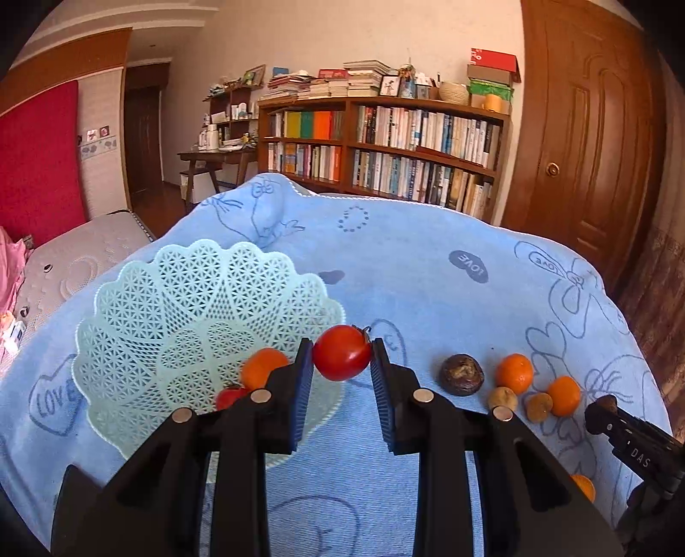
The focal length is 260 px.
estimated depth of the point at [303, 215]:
45 centimeters
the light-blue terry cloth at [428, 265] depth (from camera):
36 centimeters
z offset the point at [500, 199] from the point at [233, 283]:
87 centimeters
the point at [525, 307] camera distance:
29 centimeters
